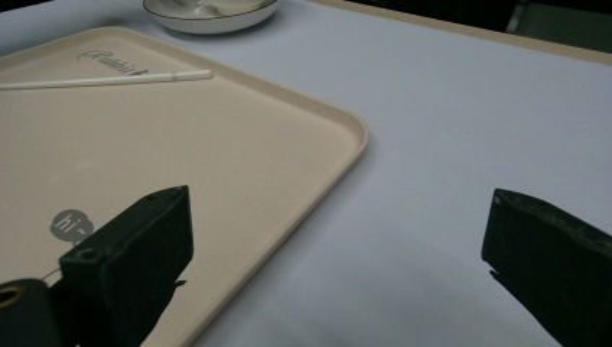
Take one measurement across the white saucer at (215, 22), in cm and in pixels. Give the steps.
Real size ≈ 13.3 cm
Edges: (153, 17), (266, 17)
Size in the image = 266 - 153 = 113 px
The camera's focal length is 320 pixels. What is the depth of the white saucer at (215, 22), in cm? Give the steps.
Depth = focal length · real size / size in the image = 320 · 13.3 / 113 = 37.7 cm
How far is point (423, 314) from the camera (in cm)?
15.1
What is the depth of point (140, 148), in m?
0.237
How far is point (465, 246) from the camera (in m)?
0.177
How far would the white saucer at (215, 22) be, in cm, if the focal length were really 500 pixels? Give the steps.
Depth = focal length · real size / size in the image = 500 · 13.3 / 113 = 58.8 cm
